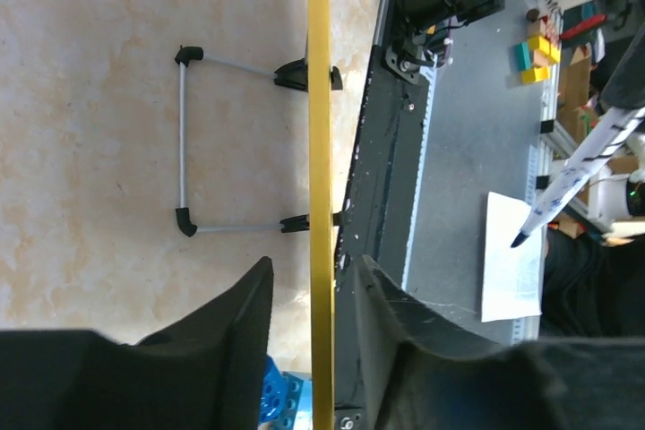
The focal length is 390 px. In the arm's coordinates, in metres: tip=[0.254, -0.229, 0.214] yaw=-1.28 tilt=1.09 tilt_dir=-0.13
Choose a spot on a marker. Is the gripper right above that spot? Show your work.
Marker: at (620, 121)
Going straight down, the gripper lands at: (160, 253)
Error right in the picture: about 0.064 m
Error up in the picture: about 0.049 m
Picture right, in the arm's axes = (cos(yaw), sin(yaw)) = (cos(-1.28), sin(-1.28)) = (0.287, -0.958)
Picture up, in the arm's axes = (-sin(yaw), cos(yaw)) = (0.958, 0.287)
Move = error right * picture right + error up * picture up = 0.064 * (0.287, -0.958) + 0.049 * (0.958, 0.287) = (0.065, -0.047) m
Target = tip + move = (0.254, -0.229) + (0.065, -0.047) = (0.319, -0.276) m
Length of the move = sqrt(0.065^2 + (-0.047)^2) = 0.080 m
Lined up (within 0.02 m)? 0.080 >= 0.02, so no
